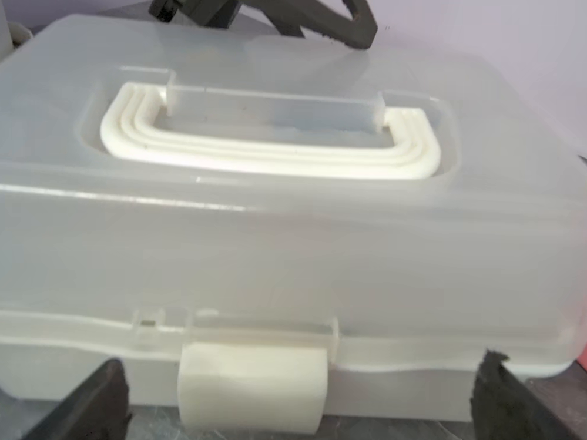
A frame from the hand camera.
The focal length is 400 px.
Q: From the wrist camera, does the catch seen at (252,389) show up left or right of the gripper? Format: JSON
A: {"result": "left"}
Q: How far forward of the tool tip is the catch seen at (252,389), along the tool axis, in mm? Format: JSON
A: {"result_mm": 31}
